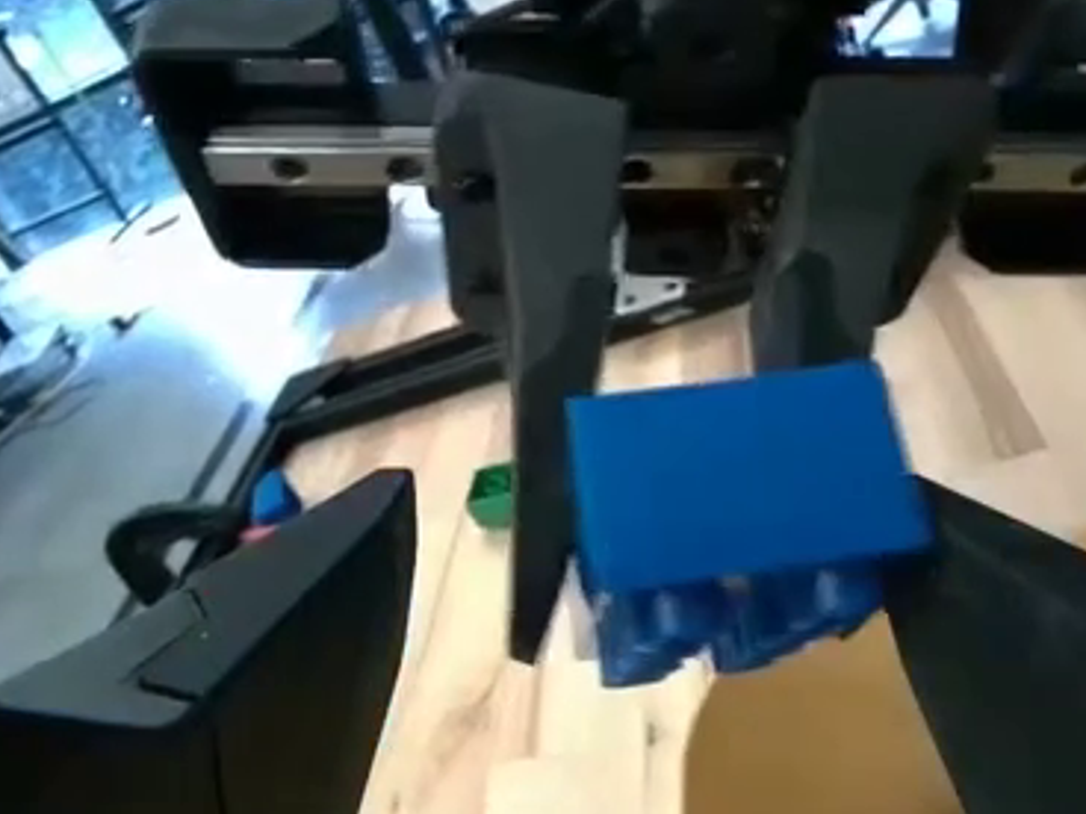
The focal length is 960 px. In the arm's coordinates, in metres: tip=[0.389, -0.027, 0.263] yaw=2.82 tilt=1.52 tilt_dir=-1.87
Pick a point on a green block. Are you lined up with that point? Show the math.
Green block: pixel (488, 499)
Going straight down, the gripper lands: below the image
Offset right in the image ≈ -0.143 m
Offset up in the image ≈ 0.375 m
Image right, in the arm's axes = (cos(yaw), sin(yaw)) = (cos(2.82), sin(2.82)) = (-0.949, 0.316)
Image up, in the arm's axes = (-sin(yaw), cos(yaw)) = (-0.316, -0.949)
Move = offset right · image right + offset up · image up = -0.143 · (-0.949, 0.316) + 0.375 · (-0.316, -0.949) = (0.017, -0.401) m
Goal = tip + move = (0.389, -0.027) + (0.017, -0.401) = (0.406, -0.428) m
Length of the move = √(0.017² + (-0.401)²) = 0.401 m
Lined up (within 0.02 m)? 0.401 ≥ 0.02, so no
